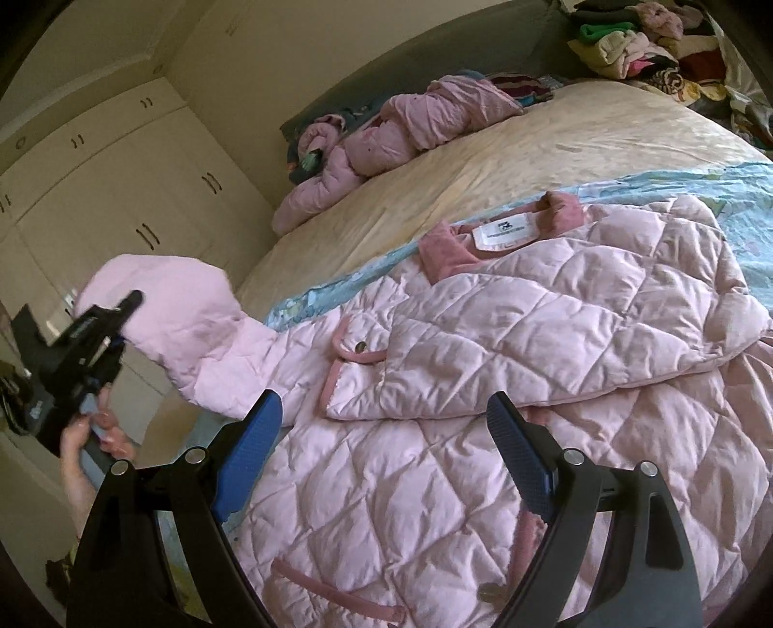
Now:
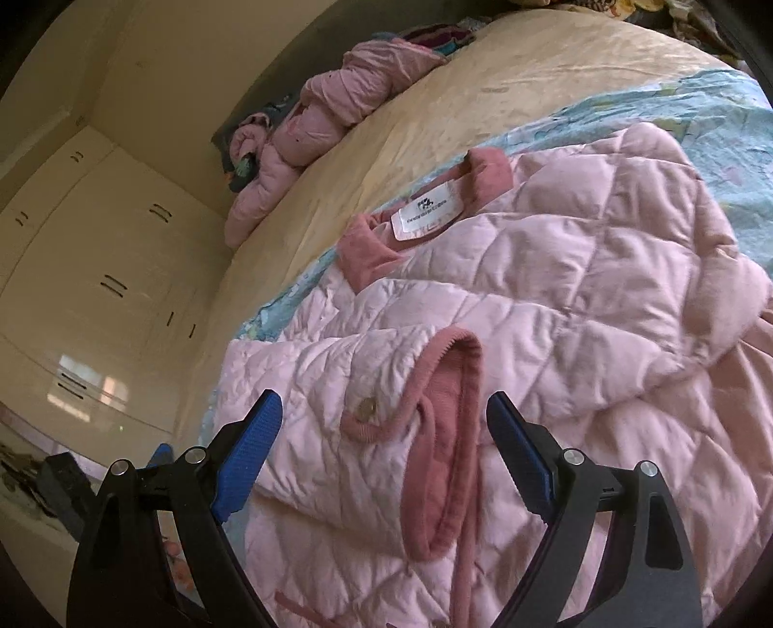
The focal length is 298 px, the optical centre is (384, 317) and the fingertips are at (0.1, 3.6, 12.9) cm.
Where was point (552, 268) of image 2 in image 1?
[615, 284]
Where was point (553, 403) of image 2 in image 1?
[615, 373]
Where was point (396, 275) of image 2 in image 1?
[480, 271]
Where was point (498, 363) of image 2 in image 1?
[572, 342]
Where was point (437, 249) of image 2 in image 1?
[524, 255]
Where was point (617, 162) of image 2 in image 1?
[667, 219]
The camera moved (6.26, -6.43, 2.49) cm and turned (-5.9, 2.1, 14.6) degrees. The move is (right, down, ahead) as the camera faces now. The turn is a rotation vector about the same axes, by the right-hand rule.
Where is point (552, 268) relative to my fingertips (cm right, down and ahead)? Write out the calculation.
Same point in image 1: (615, 284)
Lens distortion: too large to triangulate
Estimated depth ≈ 17.2 cm
Right of the camera ≈ 11.1 cm
Down from the camera ≈ -3.2 cm
Offset = (right, down, depth) - fingertips = (11.1, -3.2, 17.2) - (0.1, 3.6, 12.9) = (11.0, -6.8, 4.3) cm
Between the fingers? no
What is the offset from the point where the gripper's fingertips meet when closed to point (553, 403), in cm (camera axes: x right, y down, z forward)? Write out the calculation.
Same point in image 1: (615, 373)
Lens distortion: too large to triangulate
Estimated depth ≈ 14.0 cm
Right of the camera ≈ 9.3 cm
Down from the camera ≈ 4.8 cm
Offset = (right, down, depth) - fingertips = (9.3, 4.8, 14.0) - (0.1, 3.6, 12.9) = (9.2, 1.2, 1.1) cm
Between the fingers? no
